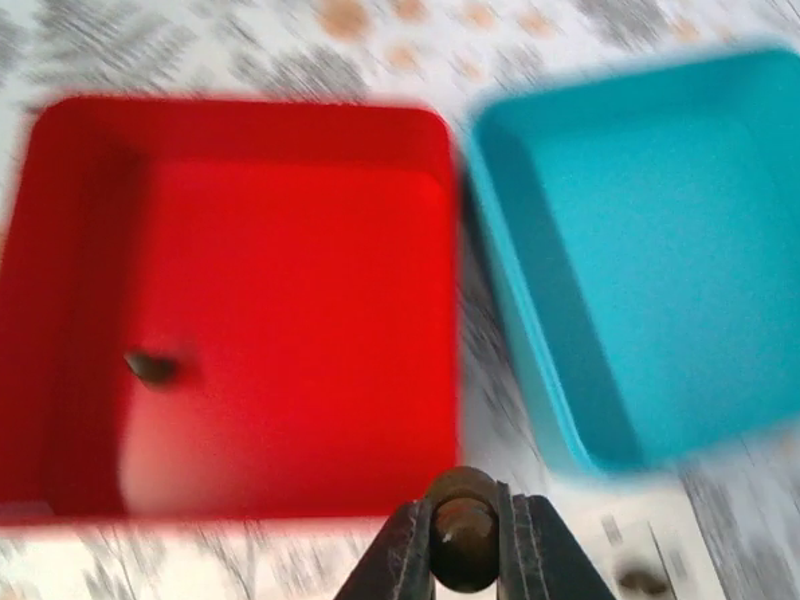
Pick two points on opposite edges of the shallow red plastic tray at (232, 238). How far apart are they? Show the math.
Physical size: about 19.0 cm
Opposite edges: (205, 101), (205, 518)
Size in the image = 518 - 101 = 417 px
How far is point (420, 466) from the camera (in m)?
0.272
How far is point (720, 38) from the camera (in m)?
0.364
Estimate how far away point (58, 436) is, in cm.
26.1
